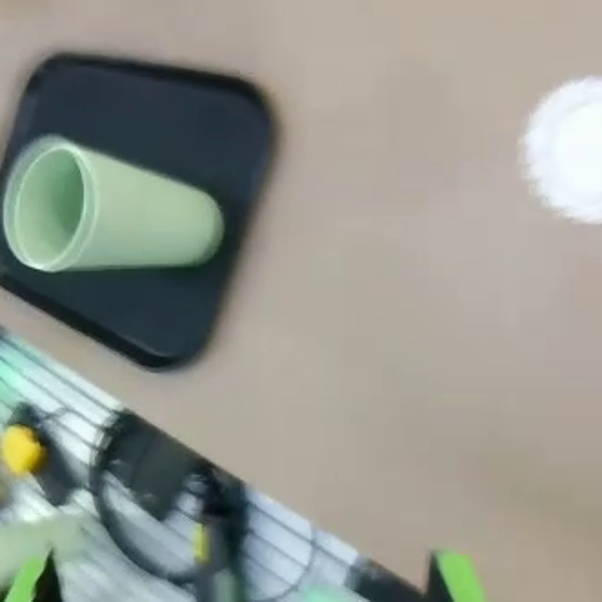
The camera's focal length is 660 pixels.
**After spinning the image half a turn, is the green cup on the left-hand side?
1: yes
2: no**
2

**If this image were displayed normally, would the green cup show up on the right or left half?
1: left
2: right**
1

